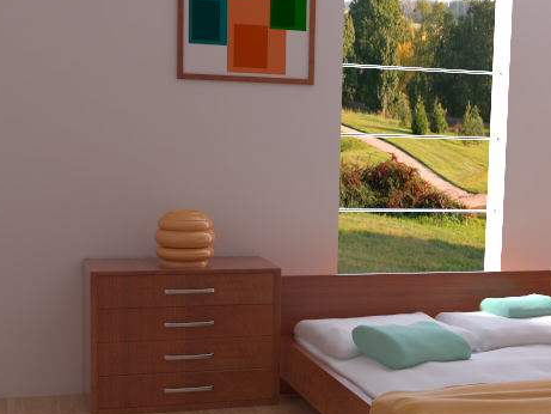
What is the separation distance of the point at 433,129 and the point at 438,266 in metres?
0.98

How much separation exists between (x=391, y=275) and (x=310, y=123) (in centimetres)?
82

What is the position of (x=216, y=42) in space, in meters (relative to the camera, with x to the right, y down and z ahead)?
(-0.26, -0.75, 4.97)

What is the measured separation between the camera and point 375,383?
3905mm

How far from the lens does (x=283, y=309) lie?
16.1 ft

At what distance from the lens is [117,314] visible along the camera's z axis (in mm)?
4556

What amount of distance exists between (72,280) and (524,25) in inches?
100

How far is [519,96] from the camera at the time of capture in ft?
17.6

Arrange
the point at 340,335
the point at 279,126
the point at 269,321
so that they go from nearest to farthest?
the point at 340,335 < the point at 269,321 < the point at 279,126

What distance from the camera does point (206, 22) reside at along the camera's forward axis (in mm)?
4951

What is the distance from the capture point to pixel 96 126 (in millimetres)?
4873

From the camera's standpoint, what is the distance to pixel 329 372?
4.19 metres

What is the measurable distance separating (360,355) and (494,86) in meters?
1.89

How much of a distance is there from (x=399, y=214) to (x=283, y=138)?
8.42 ft

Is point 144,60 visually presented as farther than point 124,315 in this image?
Yes

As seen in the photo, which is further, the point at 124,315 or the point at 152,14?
the point at 152,14

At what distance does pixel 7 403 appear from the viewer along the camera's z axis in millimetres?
4774

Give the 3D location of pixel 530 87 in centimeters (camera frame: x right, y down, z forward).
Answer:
(131, -62, 539)

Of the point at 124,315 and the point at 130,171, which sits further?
the point at 130,171

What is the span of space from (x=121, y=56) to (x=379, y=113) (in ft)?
9.46

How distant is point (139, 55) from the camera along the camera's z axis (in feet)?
16.1

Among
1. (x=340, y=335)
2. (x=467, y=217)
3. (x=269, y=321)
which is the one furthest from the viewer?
(x=467, y=217)

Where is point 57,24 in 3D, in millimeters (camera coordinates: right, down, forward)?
(-934, -788, 4800)
